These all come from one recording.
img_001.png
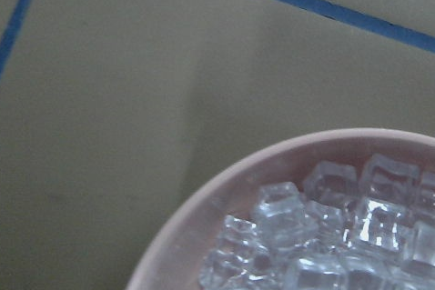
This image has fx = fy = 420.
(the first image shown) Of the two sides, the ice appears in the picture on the right.
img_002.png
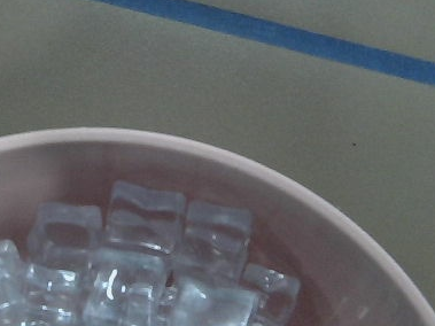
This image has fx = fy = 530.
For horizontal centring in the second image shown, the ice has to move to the right.
